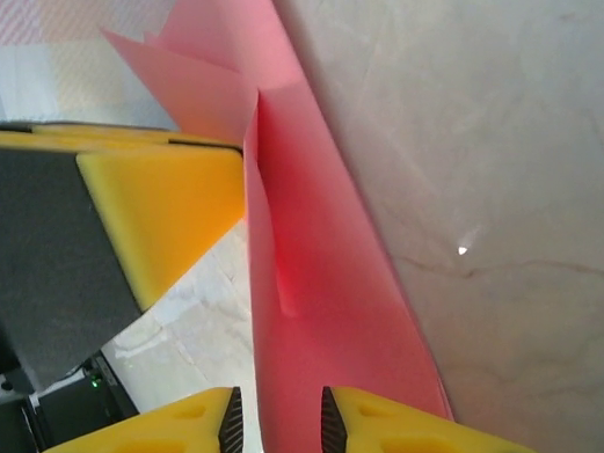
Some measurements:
The camera depth at the paper at [314, 284] is 11.3 centimeters.
Going straight from the paper at [314, 284] to the spot at pixel [575, 271] covers 5.9 centimeters.
Relative to the camera, the spot at pixel [575, 271] sits at a depth of 6.7 centimeters.
The distance between the lens and the spot at pixel [315, 319] is 11.6 centimeters.
The spot at pixel [586, 308] appears at a camera distance of 6.7 centimeters.
